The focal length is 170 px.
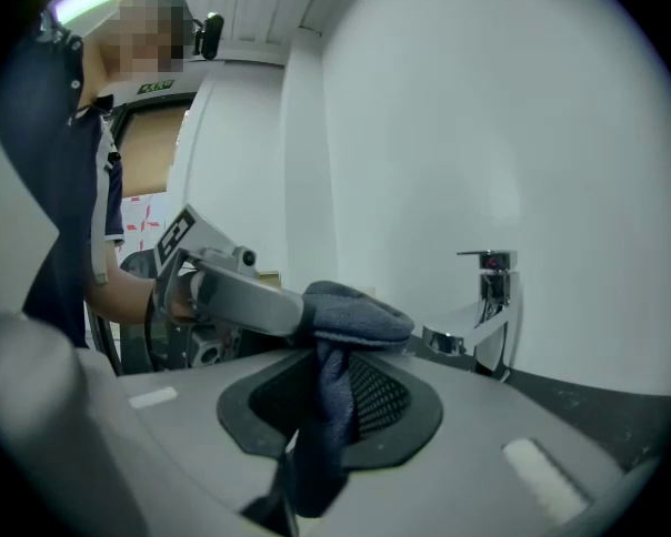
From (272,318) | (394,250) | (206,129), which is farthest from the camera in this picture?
(206,129)

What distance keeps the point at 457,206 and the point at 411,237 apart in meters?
0.115

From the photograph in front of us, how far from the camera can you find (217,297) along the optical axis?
0.092 m

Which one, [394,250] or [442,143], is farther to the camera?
[394,250]

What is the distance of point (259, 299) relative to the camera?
0.090 m

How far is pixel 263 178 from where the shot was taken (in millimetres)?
801

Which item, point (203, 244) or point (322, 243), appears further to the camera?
point (322, 243)

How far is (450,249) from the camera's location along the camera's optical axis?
0.261 meters

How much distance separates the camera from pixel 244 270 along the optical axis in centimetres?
16.7

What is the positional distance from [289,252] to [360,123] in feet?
1.638

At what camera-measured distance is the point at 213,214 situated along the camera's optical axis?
0.721 metres

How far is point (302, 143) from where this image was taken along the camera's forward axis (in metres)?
0.588

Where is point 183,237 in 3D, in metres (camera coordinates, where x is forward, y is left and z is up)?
(0.110, 0.126, 0.025)

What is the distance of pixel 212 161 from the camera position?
698mm

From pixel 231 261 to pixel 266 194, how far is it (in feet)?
2.666

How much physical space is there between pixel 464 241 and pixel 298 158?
63.8cm

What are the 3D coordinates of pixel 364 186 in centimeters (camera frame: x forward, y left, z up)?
(46.1, -8.7, 24.1)

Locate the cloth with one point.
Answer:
[329,417]
